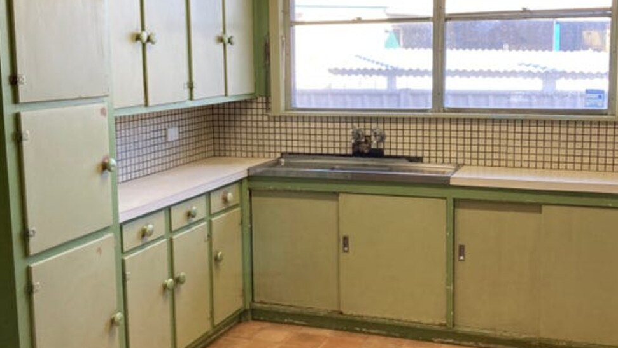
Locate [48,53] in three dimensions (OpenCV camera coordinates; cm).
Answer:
(-92, -43, 281)

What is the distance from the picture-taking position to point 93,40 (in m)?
3.03

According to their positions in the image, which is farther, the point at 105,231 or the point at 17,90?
the point at 105,231

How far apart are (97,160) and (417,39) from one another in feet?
7.03

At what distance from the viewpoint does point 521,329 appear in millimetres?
3996

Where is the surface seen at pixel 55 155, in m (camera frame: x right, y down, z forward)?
(-0.92, -0.07, 2.86)

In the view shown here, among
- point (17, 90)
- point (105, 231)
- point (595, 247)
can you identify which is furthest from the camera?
point (595, 247)

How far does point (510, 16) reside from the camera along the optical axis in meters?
4.25

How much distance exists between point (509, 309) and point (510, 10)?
1626 millimetres

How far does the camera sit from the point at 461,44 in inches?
173

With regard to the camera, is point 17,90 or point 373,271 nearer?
point 17,90

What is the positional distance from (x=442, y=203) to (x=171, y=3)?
1705mm

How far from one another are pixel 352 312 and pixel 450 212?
815 mm

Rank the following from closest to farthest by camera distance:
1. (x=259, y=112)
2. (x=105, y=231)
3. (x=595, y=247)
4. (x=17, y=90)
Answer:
1. (x=17, y=90)
2. (x=105, y=231)
3. (x=595, y=247)
4. (x=259, y=112)

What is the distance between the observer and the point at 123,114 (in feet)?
12.1

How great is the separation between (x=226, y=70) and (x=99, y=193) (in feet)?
5.01

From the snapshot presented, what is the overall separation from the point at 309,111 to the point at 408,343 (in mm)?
1522

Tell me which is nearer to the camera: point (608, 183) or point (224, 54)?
point (608, 183)

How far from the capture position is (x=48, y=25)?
2797mm

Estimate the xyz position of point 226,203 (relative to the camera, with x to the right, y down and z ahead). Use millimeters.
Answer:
(-447, 158, 4250)

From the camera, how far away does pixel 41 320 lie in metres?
2.85

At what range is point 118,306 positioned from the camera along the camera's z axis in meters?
3.32

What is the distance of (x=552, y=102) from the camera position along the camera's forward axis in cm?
424
